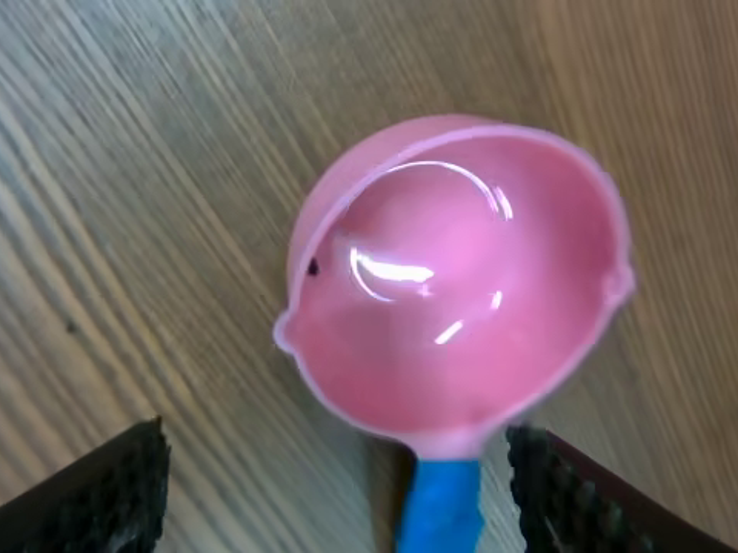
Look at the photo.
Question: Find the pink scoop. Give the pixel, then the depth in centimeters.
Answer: 457,277, 13 cm

